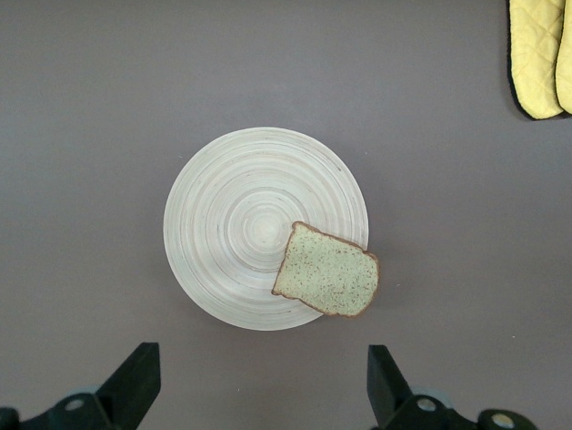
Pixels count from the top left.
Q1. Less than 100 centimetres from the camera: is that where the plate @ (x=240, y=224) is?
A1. Yes.

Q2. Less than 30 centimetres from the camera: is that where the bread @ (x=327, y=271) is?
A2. No.

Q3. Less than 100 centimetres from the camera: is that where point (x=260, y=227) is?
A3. Yes.

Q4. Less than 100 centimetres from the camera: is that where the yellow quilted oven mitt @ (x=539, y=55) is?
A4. Yes.

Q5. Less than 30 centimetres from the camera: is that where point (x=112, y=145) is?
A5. No.

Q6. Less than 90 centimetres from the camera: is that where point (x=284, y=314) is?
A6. Yes.

